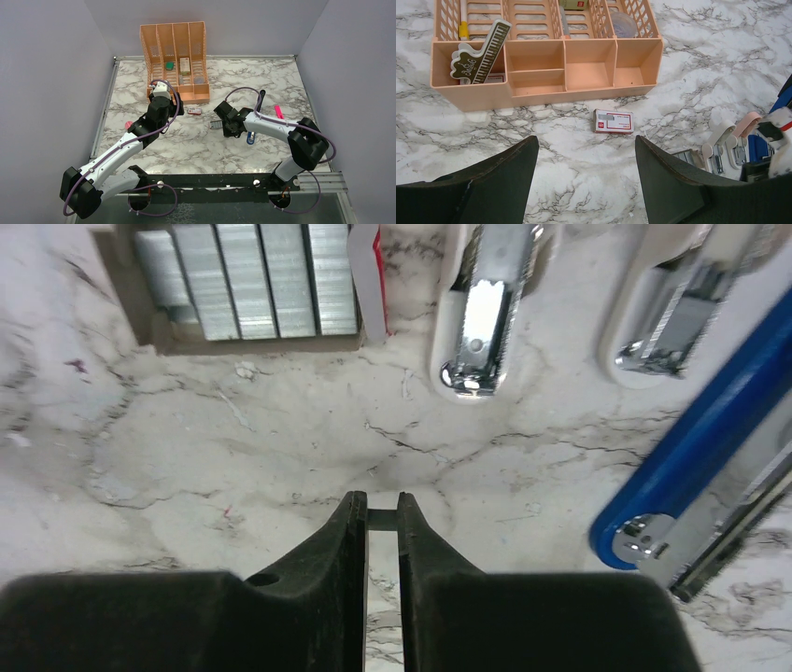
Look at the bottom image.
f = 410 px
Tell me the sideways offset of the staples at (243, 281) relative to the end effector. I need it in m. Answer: 0.044 m left
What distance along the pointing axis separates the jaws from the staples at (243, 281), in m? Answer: about 0.042 m
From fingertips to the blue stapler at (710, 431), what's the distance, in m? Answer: about 0.124 m
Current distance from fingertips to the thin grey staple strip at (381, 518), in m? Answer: about 0.013 m
